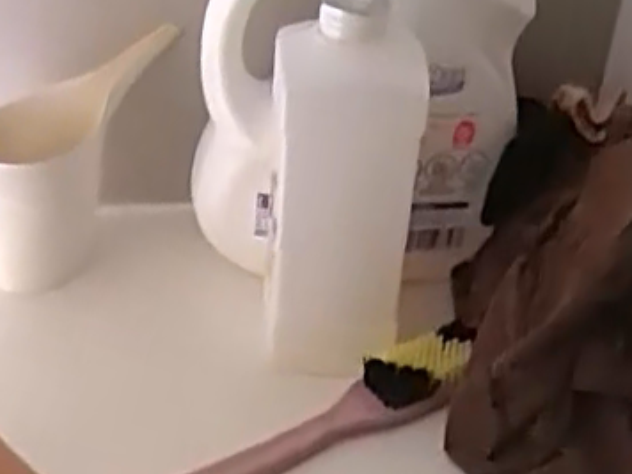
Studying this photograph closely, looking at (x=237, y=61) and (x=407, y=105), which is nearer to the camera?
(x=407, y=105)

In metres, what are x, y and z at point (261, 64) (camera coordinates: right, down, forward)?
(-0.033, -0.106, 0.660)

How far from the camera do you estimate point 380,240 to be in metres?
0.617

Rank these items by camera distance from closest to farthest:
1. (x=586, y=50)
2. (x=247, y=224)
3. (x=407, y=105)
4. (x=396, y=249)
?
(x=407, y=105)
(x=396, y=249)
(x=247, y=224)
(x=586, y=50)

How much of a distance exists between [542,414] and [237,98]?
0.844 feet

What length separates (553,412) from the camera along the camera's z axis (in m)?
0.586

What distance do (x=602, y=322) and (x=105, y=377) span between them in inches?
12.93

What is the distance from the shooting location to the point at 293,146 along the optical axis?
602mm

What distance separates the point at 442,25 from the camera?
1.983 ft

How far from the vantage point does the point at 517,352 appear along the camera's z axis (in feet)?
1.898

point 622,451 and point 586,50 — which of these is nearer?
point 622,451

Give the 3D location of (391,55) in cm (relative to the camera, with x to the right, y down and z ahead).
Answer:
(3.9, -9.3, 54.9)

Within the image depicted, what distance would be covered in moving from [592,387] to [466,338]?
9.8 centimetres

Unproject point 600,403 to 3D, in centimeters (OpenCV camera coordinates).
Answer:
(15.2, 8.9, 58.2)

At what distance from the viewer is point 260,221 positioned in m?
0.686

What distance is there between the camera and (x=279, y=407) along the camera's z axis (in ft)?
2.259

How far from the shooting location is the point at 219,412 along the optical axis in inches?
27.77

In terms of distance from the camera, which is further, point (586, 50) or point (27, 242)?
point (586, 50)

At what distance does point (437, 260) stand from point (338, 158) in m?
0.150

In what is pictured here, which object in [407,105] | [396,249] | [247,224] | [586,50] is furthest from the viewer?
[586,50]

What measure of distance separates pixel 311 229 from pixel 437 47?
12.8 centimetres

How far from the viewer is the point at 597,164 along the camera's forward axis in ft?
2.081

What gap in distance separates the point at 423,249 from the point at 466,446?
0.145 metres
